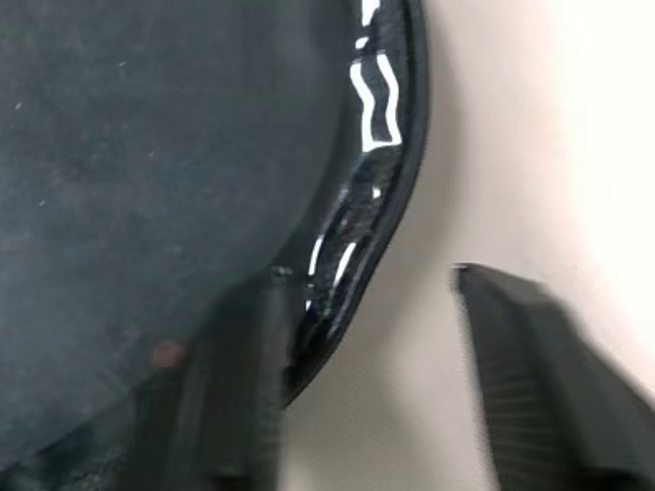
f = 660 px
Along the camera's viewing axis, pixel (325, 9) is 12.1 cm out.
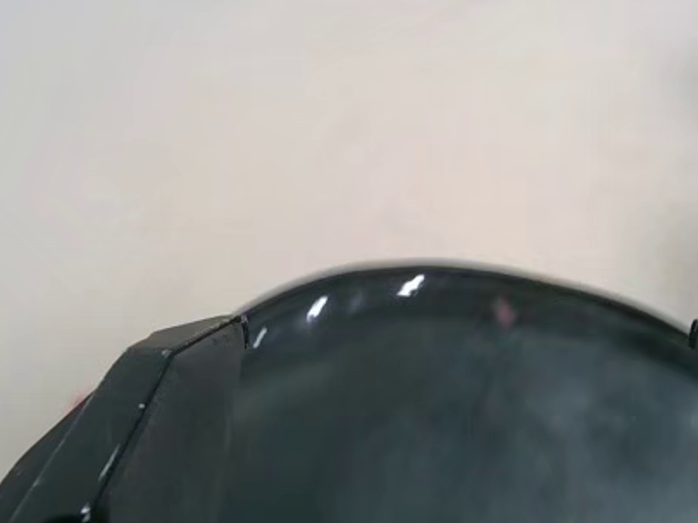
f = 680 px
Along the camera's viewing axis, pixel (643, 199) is 28.9 cm out.
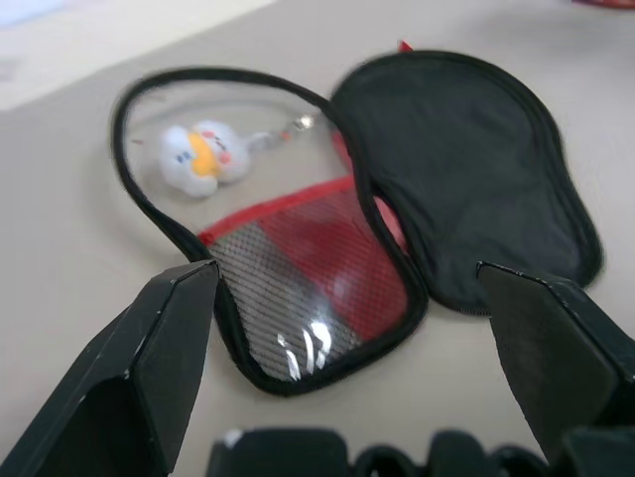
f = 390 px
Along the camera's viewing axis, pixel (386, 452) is 6.1 cm out.
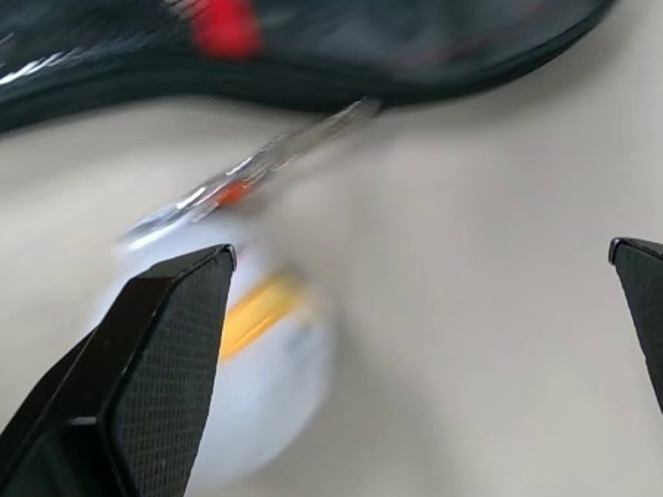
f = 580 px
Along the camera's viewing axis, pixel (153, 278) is 8.2 cm out.
